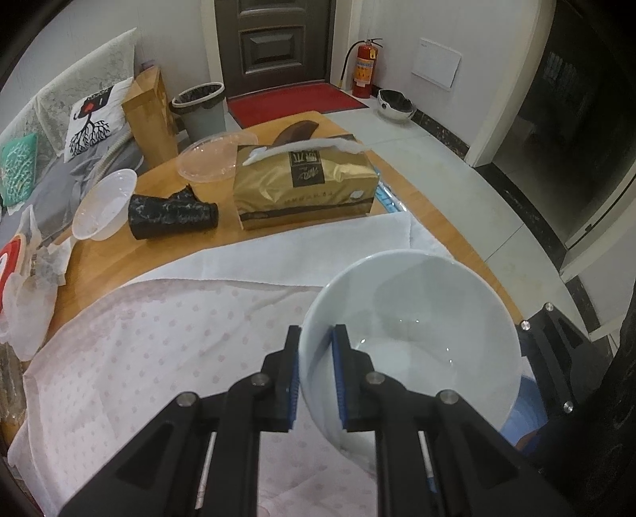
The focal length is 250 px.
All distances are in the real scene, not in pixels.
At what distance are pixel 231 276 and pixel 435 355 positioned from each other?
0.606 feet

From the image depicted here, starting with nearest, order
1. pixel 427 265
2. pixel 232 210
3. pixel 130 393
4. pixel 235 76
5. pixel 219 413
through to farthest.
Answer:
pixel 219 413
pixel 427 265
pixel 130 393
pixel 232 210
pixel 235 76

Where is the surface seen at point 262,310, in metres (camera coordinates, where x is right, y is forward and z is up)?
(-0.049, 0.213, -0.038)

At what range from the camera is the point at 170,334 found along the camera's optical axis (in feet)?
0.648

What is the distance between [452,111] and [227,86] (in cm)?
136.8

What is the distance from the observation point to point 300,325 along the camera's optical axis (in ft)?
0.684

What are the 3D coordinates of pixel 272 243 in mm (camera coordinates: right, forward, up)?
(-43, 234, 24)

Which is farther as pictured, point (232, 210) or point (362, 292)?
point (232, 210)

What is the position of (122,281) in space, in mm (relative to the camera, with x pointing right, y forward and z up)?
(-231, 221, -15)

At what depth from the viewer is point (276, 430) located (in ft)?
0.212

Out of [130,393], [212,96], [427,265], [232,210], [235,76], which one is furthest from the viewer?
[235,76]

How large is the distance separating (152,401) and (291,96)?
1684 mm

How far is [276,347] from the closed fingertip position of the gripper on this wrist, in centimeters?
8.3

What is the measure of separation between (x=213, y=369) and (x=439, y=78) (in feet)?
4.994

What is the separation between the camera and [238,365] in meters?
0.189

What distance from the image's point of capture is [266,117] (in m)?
1.146

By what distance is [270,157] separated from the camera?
21.6 centimetres

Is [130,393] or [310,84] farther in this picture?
[310,84]

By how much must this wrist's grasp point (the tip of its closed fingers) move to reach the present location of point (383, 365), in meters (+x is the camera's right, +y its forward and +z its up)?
(0.042, 0.007, -0.025)

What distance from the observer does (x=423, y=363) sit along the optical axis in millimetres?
131

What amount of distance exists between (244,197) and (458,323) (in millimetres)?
202

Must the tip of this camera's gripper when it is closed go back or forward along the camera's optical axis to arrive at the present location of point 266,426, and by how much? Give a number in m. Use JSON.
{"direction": "back", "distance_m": 0.066}

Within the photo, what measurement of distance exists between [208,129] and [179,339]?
1.087 metres

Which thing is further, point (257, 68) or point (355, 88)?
point (355, 88)

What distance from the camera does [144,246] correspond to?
24.4cm

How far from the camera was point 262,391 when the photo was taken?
0.235ft

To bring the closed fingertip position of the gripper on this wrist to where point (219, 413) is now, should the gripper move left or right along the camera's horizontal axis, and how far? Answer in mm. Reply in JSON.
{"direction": "left", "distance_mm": 31}
